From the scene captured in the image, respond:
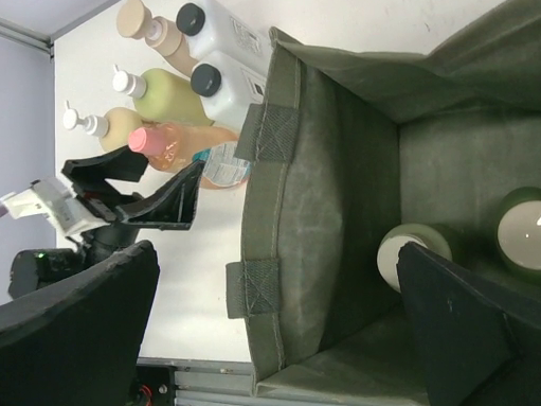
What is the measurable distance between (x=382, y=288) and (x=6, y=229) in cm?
81.6

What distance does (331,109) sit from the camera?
323 mm

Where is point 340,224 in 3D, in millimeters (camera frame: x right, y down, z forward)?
(58, 17, 338)

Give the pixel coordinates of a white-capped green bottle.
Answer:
(390, 259)

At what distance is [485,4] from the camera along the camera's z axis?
0.468m

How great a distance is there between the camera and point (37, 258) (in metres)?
0.437

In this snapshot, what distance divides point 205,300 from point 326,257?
382 millimetres

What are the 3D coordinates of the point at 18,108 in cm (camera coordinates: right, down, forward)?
(-57.7, -21.6, 94.8)

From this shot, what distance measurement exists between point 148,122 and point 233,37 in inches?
8.41

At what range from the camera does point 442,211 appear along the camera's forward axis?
481 millimetres

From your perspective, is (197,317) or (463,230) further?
(197,317)

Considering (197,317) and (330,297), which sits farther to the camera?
(197,317)

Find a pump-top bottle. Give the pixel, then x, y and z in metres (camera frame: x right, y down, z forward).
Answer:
(539, 231), at (0.185, 0.020, 0.277)

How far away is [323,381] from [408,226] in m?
0.175

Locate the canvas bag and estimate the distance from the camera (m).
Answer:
[311,205], 0.315 m

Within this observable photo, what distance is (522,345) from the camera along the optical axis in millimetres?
71

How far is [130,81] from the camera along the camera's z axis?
55.7cm

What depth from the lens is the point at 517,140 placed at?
1.454ft

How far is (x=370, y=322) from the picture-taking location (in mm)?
410
